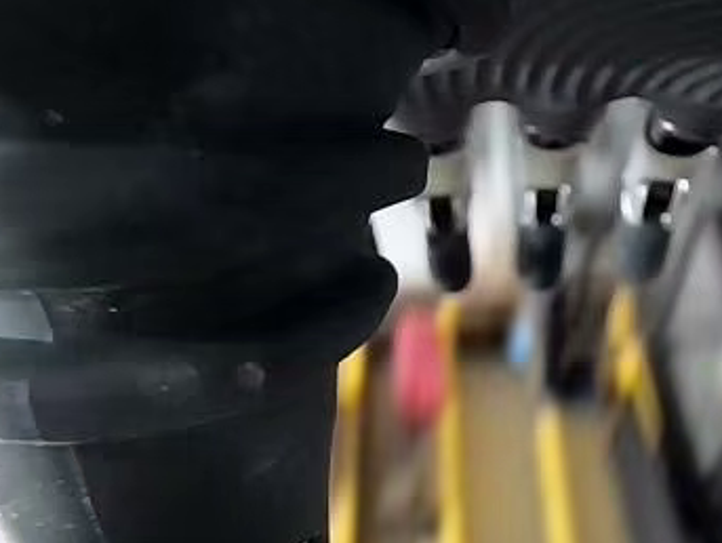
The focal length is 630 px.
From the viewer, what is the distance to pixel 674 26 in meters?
0.066

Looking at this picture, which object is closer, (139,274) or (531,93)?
(139,274)

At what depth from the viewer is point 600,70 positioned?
2.88 inches

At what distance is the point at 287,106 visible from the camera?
0.171ft

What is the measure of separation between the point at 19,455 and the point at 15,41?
3.6 cm

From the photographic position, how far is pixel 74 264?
2.04 inches

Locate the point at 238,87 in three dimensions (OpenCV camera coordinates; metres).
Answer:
(-0.008, -0.013, 0.049)

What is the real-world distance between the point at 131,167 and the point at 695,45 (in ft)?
0.193

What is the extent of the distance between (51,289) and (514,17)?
4.7 centimetres

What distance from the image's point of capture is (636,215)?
0.435 feet

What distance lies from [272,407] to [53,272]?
0.023 meters

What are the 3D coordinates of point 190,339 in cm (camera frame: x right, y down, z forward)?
(-1.5, 0.6, 5.8)

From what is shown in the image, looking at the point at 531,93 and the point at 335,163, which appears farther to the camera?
the point at 531,93

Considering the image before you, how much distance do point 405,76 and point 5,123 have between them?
0.030 meters

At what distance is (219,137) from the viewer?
51mm

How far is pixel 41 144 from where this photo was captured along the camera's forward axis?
4.8cm

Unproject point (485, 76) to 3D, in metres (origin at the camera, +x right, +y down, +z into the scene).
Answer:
(0.015, -0.023, 0.077)

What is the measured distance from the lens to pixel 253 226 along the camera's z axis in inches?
2.18

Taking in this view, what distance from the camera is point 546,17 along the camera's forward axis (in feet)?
0.210
